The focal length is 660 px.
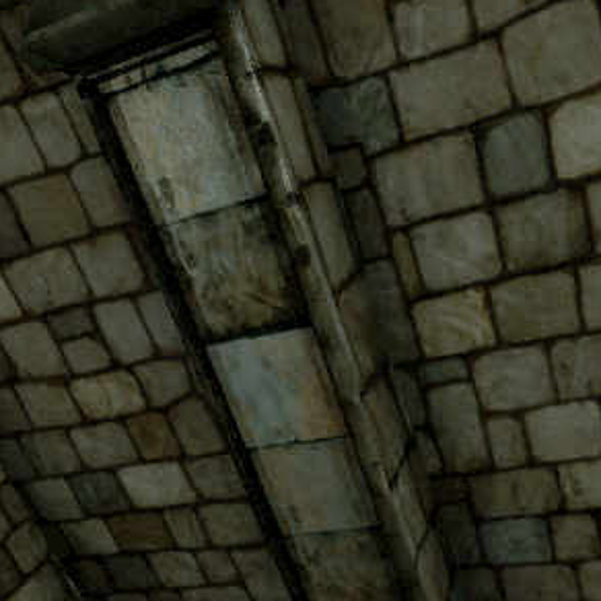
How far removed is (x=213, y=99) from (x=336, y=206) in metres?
0.80

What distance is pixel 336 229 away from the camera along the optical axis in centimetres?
339

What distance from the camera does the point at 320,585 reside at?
11.3ft

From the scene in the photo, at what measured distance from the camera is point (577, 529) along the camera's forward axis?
11.7ft

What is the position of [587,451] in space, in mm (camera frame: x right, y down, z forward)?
(1604, 833, 3389)

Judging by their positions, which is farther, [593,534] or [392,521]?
[593,534]

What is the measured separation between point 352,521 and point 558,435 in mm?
1251

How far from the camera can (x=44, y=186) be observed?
13.8 feet

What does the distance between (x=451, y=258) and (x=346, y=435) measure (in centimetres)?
106

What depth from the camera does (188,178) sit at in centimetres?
307

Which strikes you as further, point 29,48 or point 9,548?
point 9,548

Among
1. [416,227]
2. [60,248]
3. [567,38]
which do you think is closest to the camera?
[567,38]

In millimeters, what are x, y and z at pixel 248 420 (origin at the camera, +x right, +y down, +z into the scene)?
(-245, 610, 3322)

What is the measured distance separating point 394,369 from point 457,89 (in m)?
1.46

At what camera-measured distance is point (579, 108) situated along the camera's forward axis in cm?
296

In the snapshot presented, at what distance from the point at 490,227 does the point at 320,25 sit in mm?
1196

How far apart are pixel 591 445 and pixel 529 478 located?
421 millimetres

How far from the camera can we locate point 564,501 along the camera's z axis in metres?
3.53

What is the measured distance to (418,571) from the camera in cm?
341

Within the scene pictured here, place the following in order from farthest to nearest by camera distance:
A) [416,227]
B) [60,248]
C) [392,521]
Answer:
[60,248]
[416,227]
[392,521]

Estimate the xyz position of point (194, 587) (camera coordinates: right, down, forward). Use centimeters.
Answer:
(-79, 218, 491)

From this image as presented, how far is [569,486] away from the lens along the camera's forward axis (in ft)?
11.5
